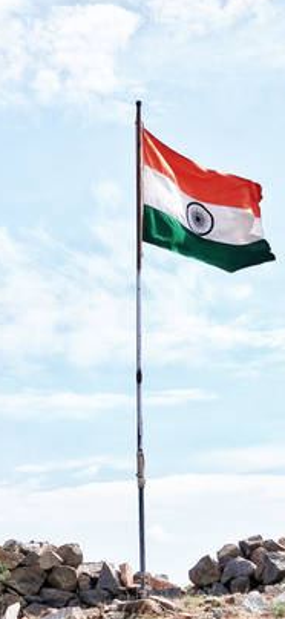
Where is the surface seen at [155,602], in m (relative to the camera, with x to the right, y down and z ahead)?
(0.12, 2.65, 8.08)

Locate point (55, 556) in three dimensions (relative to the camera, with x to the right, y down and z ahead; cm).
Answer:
(-117, 332, 1207)

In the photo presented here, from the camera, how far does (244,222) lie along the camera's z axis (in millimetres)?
11691

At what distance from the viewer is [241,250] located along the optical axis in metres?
11.6

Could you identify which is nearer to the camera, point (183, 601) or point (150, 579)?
point (183, 601)

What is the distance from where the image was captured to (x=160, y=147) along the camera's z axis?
1085 centimetres

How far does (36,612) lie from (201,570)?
2201 mm

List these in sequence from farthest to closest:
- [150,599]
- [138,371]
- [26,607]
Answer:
[26,607] → [138,371] → [150,599]

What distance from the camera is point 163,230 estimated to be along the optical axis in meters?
10.5

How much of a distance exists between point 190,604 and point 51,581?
3877 millimetres

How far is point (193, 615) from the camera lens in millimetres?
7748

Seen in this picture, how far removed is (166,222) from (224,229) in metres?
1.13

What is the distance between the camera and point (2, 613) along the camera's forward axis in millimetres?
11662

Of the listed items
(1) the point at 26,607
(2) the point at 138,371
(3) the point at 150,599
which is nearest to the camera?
(3) the point at 150,599

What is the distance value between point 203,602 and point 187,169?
17.1 ft

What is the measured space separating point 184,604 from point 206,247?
4.41 meters

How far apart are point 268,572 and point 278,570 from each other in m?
0.22

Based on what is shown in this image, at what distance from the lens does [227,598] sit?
8.79 m

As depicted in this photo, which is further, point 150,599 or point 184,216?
point 184,216

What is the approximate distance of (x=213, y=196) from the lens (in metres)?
11.4

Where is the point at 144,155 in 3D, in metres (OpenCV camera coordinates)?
(0.03, -1.75, 10.59)

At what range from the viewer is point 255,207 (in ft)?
39.0

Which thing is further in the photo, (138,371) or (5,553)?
(5,553)
